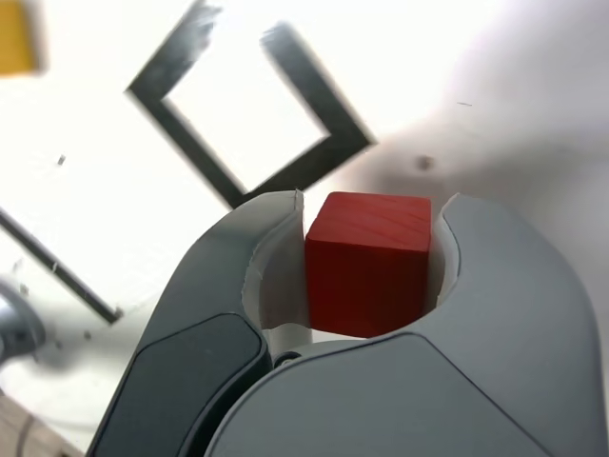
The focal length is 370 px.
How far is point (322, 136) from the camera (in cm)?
19.5
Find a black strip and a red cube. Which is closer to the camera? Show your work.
Black strip: at (107, 311), depth ≈ 32.4 cm
Red cube: at (366, 243), depth ≈ 11.0 cm
Depths: 11.0 < 32.4
Answer: red cube
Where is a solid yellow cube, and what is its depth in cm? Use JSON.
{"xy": [15, 43], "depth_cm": 20.8}
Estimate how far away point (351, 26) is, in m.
0.166
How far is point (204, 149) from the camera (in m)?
0.217
